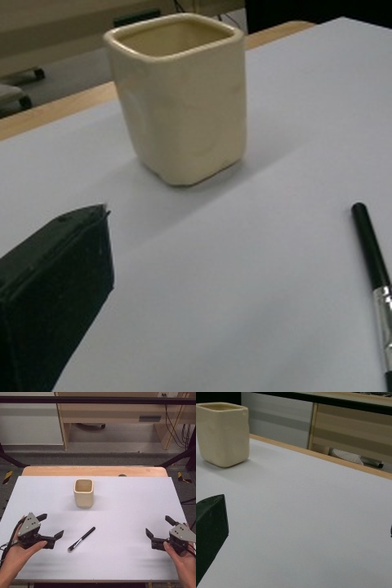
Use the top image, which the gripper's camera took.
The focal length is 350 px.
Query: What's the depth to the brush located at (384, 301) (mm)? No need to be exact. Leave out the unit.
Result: 191
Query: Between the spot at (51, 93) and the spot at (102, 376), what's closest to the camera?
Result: spot at (102, 376)
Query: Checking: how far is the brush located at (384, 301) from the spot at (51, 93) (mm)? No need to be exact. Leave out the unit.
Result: 1989
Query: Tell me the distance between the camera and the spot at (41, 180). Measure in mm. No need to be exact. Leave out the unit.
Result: 322
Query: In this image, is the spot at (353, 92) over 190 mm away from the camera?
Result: yes
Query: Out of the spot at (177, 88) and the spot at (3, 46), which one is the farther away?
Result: spot at (3, 46)
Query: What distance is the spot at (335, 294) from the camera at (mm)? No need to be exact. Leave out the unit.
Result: 202
